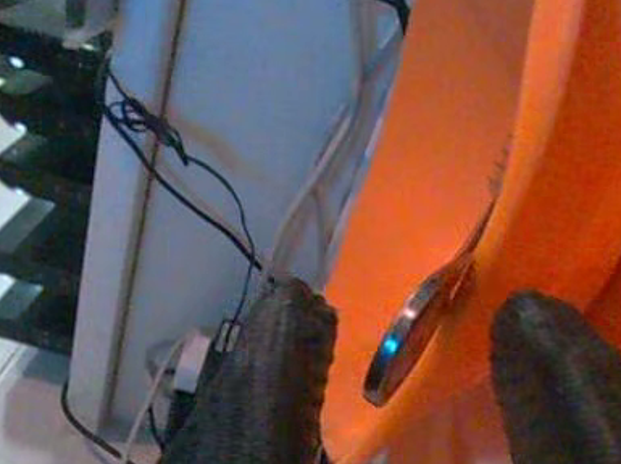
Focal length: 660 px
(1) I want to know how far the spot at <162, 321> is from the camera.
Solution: 62 cm
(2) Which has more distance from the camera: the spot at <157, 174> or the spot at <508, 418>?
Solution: The spot at <157, 174>
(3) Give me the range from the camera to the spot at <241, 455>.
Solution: 6 cm
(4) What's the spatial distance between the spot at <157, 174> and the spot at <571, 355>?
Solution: 47 cm
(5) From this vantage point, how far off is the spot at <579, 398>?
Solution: 7 cm
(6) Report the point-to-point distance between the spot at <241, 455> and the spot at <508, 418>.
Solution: 4 cm
